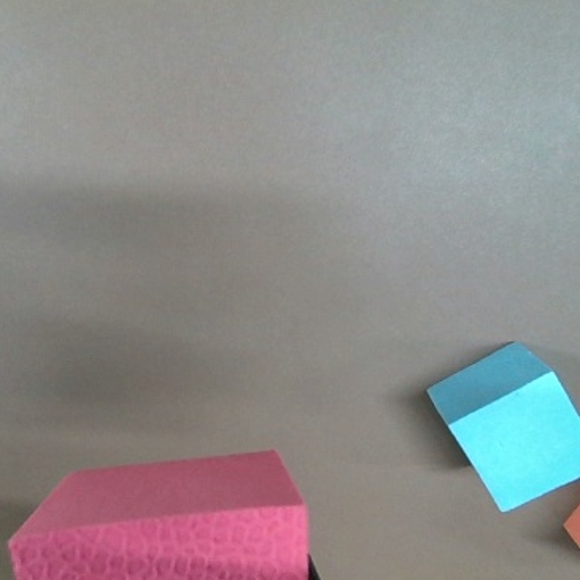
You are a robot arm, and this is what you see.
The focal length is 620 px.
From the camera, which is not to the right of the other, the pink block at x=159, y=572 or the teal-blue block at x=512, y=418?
the pink block
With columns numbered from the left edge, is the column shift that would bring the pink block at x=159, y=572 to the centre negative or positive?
positive
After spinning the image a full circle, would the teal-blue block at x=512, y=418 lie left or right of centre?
right
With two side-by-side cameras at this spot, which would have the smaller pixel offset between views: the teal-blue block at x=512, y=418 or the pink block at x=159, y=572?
the teal-blue block
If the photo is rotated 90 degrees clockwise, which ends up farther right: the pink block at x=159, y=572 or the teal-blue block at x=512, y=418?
the teal-blue block
